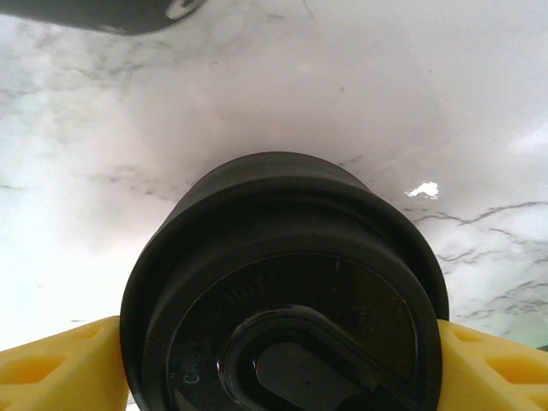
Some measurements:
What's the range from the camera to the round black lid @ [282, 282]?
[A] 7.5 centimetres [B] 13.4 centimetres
A
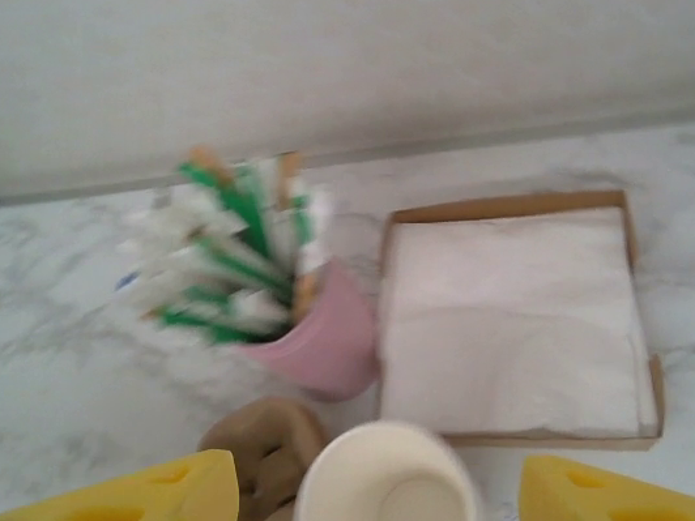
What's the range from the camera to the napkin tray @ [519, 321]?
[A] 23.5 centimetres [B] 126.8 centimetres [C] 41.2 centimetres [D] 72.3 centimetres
C
